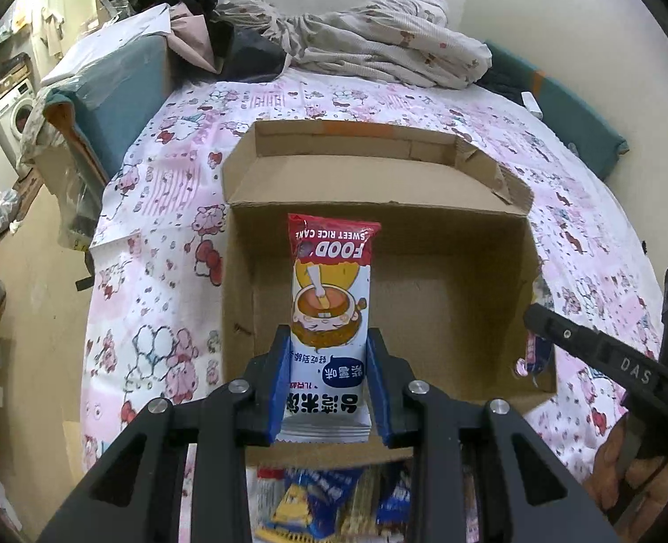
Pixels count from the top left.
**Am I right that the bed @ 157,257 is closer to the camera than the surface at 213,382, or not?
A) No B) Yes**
A

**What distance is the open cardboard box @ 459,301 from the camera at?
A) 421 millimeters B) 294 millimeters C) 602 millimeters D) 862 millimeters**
B

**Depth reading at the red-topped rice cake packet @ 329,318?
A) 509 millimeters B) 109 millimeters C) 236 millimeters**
B

